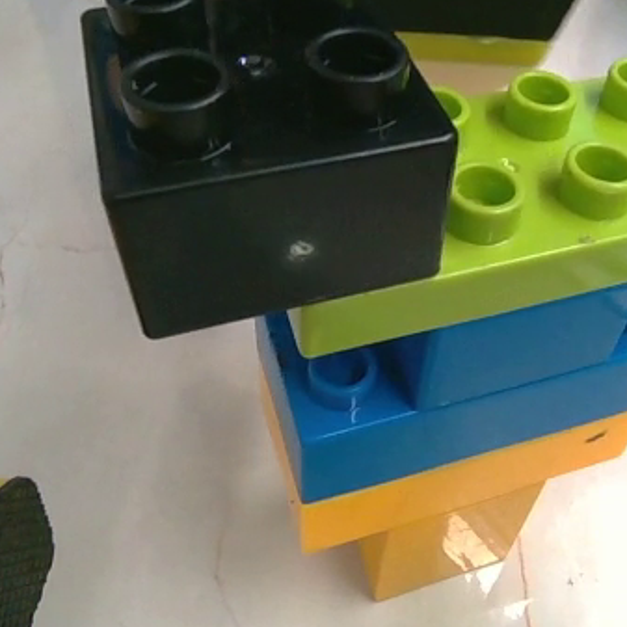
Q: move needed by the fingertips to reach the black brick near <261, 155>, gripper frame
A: 1.3 cm left; 5.1 cm up; 0.9 cm back.
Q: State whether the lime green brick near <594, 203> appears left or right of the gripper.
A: Right.
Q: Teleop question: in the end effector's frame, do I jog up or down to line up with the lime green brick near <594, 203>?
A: Up.
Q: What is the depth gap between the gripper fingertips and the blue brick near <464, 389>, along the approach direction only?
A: 1.3 cm.
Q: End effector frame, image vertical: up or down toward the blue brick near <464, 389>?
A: Up.
